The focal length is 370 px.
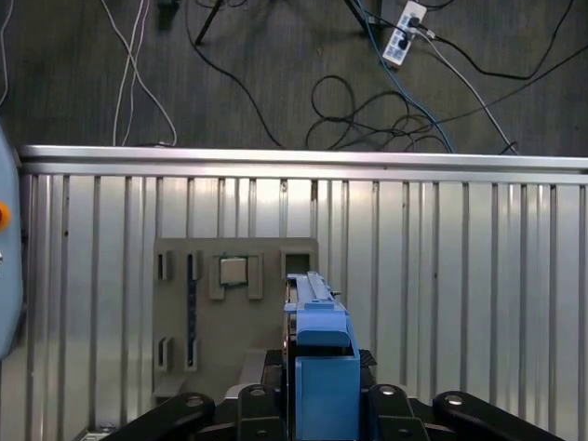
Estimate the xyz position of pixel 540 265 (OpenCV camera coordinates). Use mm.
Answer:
(327, 60, 487)

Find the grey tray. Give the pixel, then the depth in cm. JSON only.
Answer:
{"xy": [229, 331], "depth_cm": 46.1}

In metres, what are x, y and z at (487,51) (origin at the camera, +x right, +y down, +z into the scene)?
(0.715, -0.626, 1.365)

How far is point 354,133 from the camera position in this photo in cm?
133.6

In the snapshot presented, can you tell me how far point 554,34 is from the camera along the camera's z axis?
1.380 m

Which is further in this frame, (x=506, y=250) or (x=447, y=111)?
(x=447, y=111)

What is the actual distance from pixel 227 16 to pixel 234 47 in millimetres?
120

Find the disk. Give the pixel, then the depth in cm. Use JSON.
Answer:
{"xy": [317, 370], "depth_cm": 12.0}

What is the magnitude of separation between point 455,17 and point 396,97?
37.6 centimetres

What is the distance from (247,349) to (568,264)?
43.8 centimetres

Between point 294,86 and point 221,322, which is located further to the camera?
point 294,86

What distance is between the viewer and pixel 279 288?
0.464 m

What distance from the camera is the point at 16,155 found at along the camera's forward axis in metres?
0.447

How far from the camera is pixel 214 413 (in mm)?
107

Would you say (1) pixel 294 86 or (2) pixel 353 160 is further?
(1) pixel 294 86

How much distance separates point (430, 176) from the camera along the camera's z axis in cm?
48.4

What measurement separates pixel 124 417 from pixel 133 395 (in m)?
0.029

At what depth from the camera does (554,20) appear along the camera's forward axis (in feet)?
4.530

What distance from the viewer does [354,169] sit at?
0.484 m
